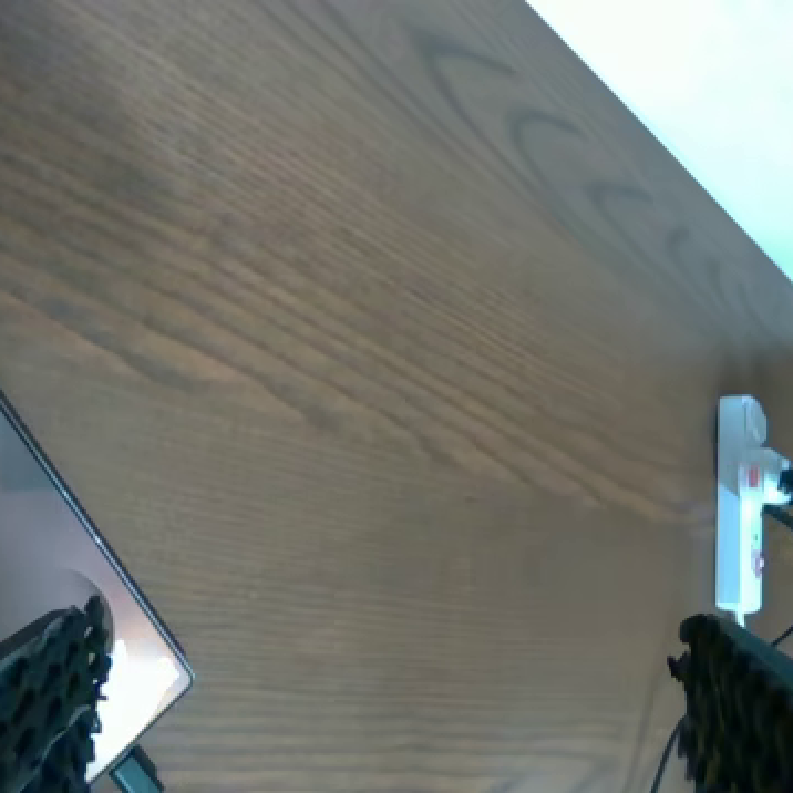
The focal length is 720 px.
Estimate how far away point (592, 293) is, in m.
0.561
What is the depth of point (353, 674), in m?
0.363
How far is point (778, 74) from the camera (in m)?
0.574
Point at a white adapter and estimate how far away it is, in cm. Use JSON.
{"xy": [752, 466], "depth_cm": 66.8}
